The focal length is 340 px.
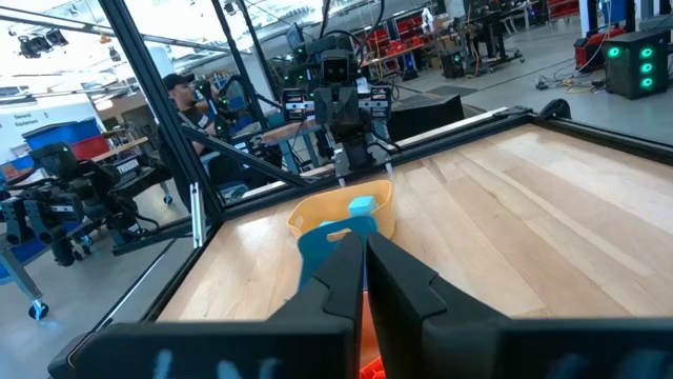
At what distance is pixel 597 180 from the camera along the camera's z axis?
1.424 feet

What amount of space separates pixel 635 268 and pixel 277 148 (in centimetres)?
194.1

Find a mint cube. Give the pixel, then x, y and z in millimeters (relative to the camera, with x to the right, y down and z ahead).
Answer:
[362,205], at (36, 25, 454)

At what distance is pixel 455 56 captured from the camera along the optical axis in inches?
214.06

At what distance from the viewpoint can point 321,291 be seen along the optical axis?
2.61 inches

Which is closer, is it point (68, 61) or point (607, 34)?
point (607, 34)

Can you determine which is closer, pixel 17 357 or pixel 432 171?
pixel 432 171

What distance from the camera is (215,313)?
444mm

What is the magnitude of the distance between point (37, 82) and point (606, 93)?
6065mm

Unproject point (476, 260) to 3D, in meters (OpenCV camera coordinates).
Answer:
(0.156, 0.081, 0.371)

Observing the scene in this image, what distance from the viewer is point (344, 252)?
0.285 ft

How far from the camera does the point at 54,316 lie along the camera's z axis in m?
2.59

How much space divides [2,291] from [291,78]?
175.32 inches

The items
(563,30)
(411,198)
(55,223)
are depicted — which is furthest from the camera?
(563,30)

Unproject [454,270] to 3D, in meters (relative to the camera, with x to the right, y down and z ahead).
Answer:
(0.130, 0.091, 0.368)

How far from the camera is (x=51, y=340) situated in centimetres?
225.2

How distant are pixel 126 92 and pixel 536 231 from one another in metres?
5.15

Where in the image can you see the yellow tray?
(321,217)

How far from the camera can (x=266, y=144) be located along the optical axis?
200.0 cm
